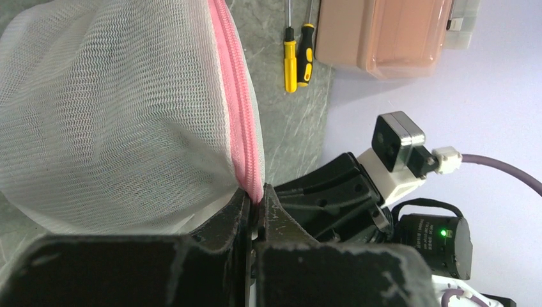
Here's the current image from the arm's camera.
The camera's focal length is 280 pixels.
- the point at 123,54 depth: 120 millimeters.
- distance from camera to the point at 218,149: 115 millimeters.
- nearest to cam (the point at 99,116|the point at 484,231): The point at 99,116.
